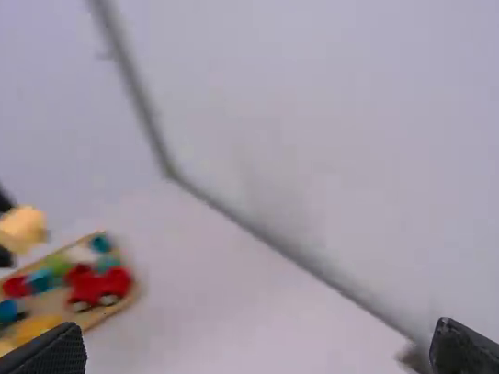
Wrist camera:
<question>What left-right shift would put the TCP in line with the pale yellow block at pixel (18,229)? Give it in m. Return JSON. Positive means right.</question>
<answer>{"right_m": -0.20}</answer>
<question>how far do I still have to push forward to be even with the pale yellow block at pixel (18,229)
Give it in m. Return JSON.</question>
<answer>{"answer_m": 0.19}</answer>
